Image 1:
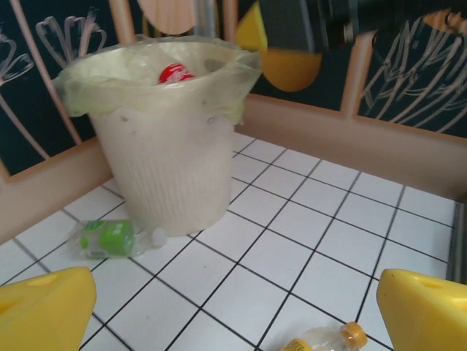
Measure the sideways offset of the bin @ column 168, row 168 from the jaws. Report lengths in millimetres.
102 left
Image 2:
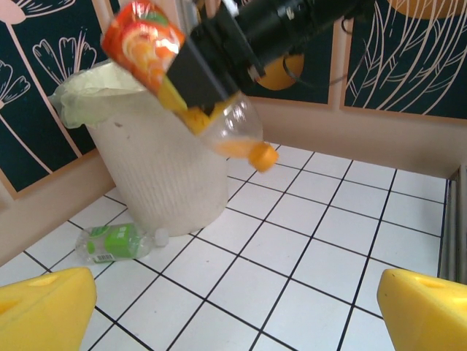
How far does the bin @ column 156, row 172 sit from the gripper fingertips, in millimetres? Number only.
402
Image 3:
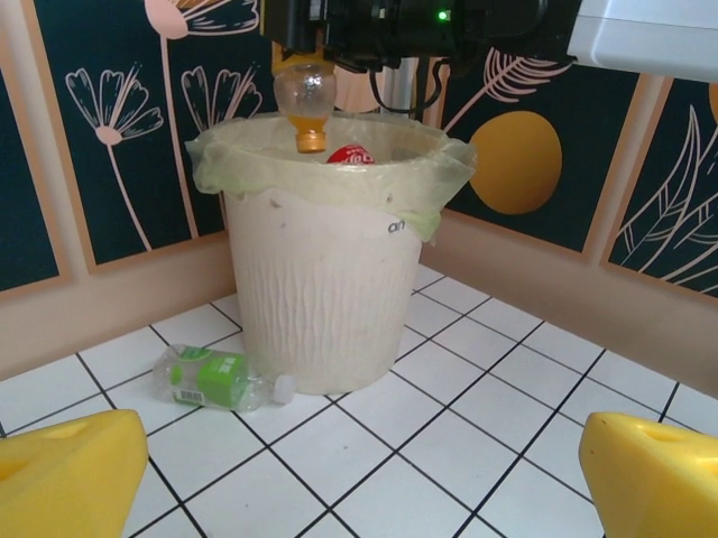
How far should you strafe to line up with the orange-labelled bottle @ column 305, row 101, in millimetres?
51 left
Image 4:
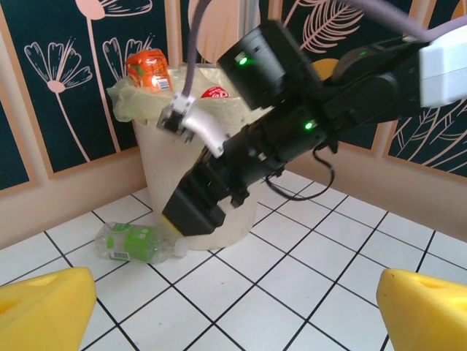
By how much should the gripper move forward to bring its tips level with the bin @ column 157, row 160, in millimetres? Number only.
368
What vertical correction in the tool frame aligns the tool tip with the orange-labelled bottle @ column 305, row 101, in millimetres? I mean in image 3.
31 up
